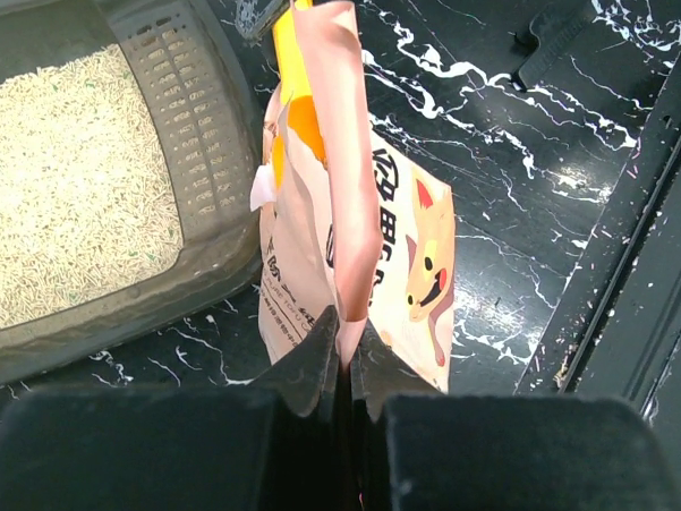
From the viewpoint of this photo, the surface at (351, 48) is 9 cm away.
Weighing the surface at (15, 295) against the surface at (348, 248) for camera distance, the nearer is the surface at (348, 248).
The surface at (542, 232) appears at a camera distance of 38 cm.
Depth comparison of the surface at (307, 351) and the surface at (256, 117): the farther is the surface at (256, 117).
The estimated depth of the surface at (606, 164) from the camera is 39 cm.
